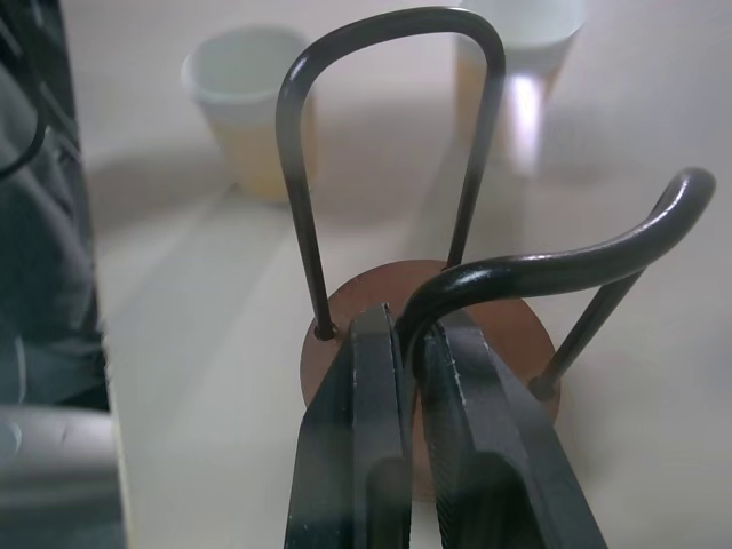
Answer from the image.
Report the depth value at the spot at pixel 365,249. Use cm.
27.0 cm
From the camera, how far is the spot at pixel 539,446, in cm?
6.1 cm
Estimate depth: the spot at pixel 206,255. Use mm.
275 mm
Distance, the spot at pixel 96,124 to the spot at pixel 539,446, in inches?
15.5 in
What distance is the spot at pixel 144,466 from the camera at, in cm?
21.0 cm
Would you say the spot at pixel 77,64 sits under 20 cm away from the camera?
no
